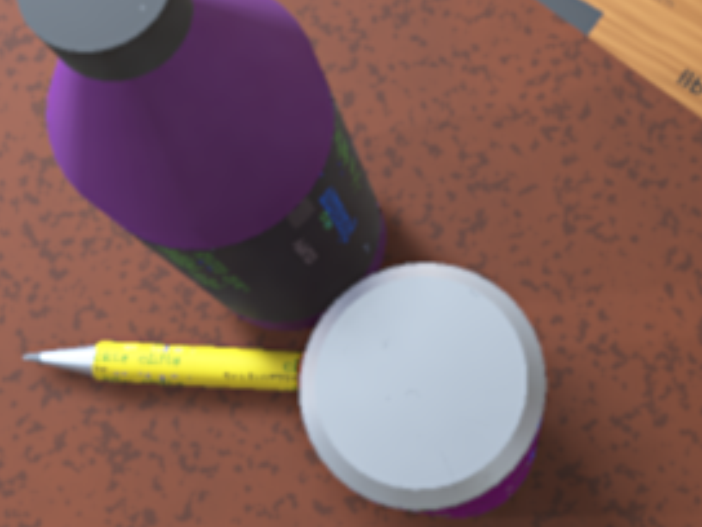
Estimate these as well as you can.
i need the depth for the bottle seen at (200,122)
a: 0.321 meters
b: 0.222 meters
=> b: 0.222 meters
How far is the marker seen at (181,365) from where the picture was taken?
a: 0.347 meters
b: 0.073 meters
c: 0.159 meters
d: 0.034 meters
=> a: 0.347 meters
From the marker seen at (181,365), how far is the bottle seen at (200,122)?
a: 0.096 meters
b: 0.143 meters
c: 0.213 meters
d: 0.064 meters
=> b: 0.143 meters
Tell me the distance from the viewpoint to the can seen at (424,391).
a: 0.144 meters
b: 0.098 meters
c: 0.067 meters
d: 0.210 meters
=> d: 0.210 meters
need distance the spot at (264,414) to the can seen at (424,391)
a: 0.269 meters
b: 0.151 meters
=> b: 0.151 meters
